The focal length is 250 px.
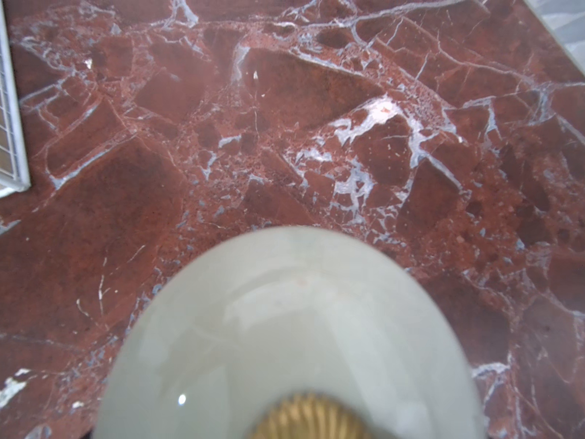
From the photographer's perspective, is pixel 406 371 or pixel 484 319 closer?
pixel 406 371

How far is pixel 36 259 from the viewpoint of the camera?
0.380 feet

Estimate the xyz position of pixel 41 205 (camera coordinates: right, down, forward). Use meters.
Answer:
(-0.131, -0.007, 0.123)

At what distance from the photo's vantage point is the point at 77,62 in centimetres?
14.8

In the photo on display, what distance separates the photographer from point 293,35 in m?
0.177

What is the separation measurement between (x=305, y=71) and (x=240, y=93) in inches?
1.89

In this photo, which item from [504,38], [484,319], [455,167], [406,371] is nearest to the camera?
[406,371]

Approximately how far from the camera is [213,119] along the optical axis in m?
0.150

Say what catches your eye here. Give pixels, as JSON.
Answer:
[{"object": "beige canister", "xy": [289, 334]}]

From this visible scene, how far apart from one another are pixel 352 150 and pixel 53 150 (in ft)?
0.565

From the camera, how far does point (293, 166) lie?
0.149 meters

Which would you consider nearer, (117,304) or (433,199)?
(117,304)

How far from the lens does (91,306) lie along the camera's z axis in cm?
11.4

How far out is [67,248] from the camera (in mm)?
119

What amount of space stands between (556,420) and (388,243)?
11.5 centimetres

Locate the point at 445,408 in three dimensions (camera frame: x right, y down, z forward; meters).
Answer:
(0.039, 0.045, 0.064)

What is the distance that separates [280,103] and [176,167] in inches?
2.94

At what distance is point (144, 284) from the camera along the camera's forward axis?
0.393 feet
